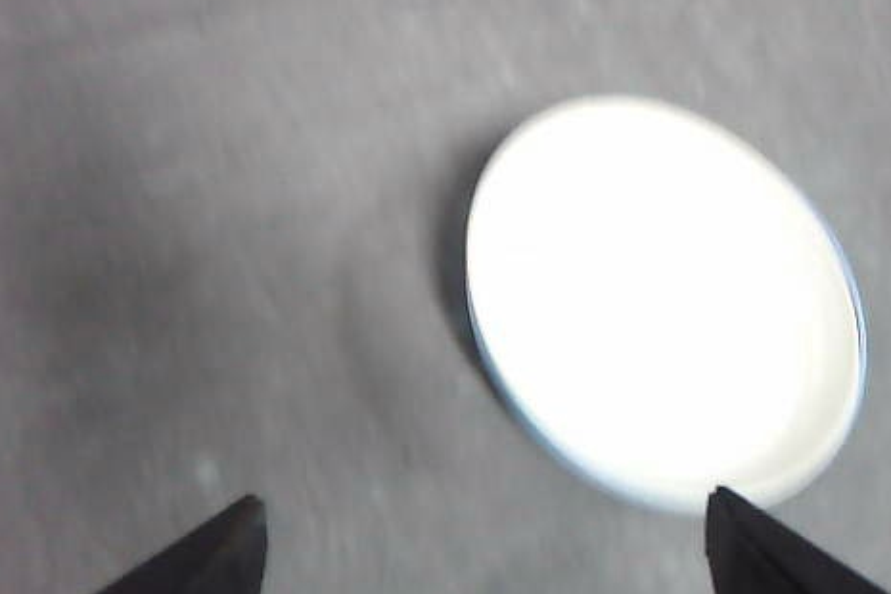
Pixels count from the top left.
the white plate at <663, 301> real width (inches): 8
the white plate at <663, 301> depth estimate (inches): 17
